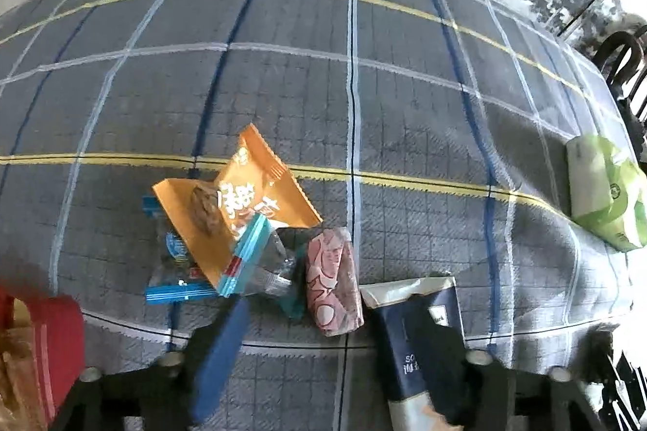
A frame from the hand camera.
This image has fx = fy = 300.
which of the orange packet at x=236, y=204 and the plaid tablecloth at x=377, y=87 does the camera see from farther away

The plaid tablecloth.

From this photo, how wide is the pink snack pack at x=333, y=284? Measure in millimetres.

About 25 millimeters.

